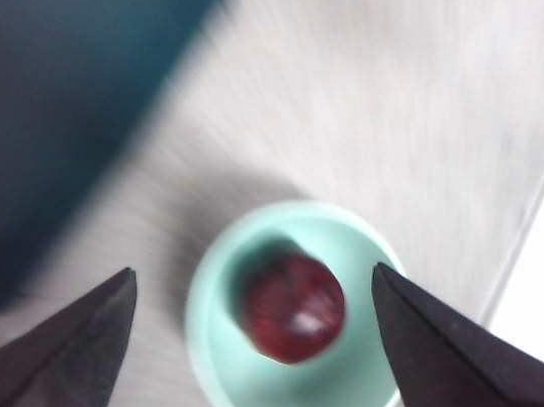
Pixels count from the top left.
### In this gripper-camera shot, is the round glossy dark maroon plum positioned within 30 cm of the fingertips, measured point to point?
Yes.

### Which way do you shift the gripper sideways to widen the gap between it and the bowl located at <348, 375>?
Left.

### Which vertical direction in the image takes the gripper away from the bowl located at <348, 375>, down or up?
Up.

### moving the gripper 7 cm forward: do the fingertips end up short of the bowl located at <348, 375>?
Yes.

